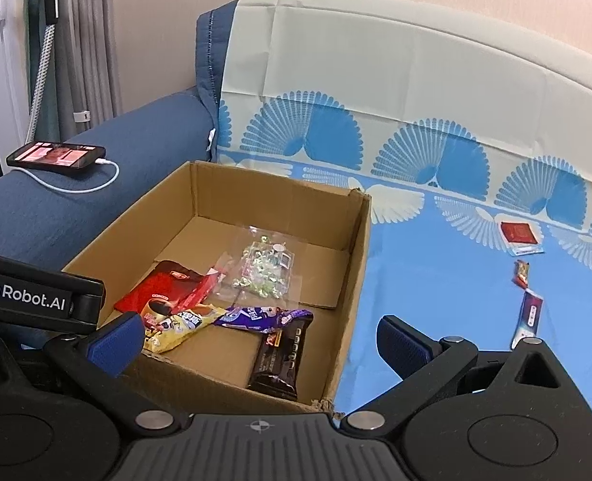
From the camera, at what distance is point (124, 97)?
106.5 centimetres

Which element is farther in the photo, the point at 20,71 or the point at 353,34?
the point at 20,71

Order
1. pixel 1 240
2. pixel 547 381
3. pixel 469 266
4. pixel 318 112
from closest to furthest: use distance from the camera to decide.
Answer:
1. pixel 547 381
2. pixel 1 240
3. pixel 469 266
4. pixel 318 112

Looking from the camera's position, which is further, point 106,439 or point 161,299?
point 161,299

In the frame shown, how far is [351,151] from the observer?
0.774 meters

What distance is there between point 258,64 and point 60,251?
57.6 cm

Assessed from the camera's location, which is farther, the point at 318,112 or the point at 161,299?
the point at 318,112

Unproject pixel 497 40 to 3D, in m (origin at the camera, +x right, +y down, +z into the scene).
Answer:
(0.452, -0.427, 0.604)

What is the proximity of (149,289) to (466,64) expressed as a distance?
73.9 cm

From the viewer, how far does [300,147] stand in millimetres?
791

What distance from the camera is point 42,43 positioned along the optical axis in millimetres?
639

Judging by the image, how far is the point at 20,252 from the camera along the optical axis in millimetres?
326

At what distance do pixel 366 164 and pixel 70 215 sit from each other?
605mm

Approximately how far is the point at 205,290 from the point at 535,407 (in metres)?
0.425

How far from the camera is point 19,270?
84 millimetres

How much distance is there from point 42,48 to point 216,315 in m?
0.798

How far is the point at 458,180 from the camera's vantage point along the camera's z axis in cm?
74.5

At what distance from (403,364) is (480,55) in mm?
768

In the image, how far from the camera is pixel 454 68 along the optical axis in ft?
2.141

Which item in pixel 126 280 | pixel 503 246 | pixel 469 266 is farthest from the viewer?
pixel 503 246

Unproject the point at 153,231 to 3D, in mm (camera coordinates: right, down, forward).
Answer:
(-199, -12, 474)

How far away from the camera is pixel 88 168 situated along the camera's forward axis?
45.0 centimetres

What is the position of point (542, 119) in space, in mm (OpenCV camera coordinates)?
(568, -265, 641)
